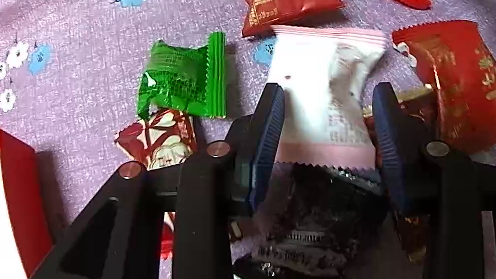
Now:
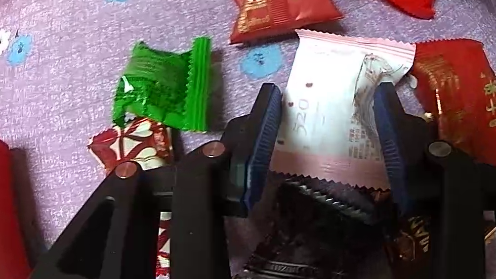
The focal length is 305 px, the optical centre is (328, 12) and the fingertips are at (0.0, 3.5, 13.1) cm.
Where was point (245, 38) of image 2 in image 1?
[256, 31]
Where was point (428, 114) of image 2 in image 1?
[428, 85]
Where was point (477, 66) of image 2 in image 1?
[472, 43]
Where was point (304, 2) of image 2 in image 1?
out of view
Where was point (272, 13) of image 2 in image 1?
[279, 6]
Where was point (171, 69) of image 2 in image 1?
[190, 62]
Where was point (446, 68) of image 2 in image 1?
[443, 46]
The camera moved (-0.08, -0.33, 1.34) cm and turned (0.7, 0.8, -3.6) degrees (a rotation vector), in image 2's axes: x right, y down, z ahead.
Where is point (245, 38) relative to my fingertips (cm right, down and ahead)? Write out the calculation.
In image 1: (256, 31)
Lens distortion: small
Corrected for the turn = (256, 31) rotated by (-0.7, -0.8, 3.6) degrees = (250, 30)
Parallax in y = 30 − 38 = -8 px, too small to triangulate
Estimated depth ≈ 13.8 cm
Right of the camera = (x − centre x) × depth / focal length = (245 − 328) × 13.8 / 305 = -3.8 cm
Down from the camera = (y − centre y) × depth / focal length = (38 − 12) × 13.8 / 305 = 1.2 cm
From the fingertips = (right, down, depth) − fingertips = (-3.8, 1.2, 13.8) − (0.0, 3.5, 13.1) = (-3.8, -2.3, 0.7) cm
If I closed now, would that point be between the fingertips? no
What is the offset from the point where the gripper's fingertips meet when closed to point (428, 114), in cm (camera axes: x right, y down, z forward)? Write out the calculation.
In image 1: (428, 85)
Lens distortion: too large to triangulate
Estimated depth ≈ 12.8 cm
Right of the camera ≈ 4.6 cm
Down from the camera ≈ 4.6 cm
From the fingertips = (right, down, depth) − fingertips = (4.6, 4.6, 12.8) − (0.0, 3.5, 13.1) = (4.6, 1.1, -0.3) cm
If I closed now, would that point be between the fingertips? maybe
